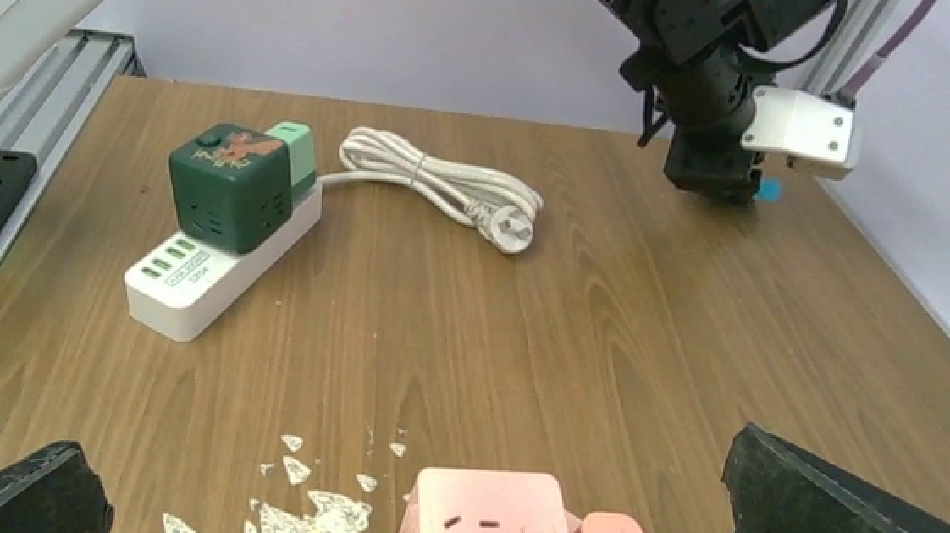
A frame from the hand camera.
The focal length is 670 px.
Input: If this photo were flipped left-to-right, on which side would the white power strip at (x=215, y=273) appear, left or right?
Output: Right.
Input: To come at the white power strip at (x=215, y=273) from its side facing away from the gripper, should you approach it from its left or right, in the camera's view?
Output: Left.
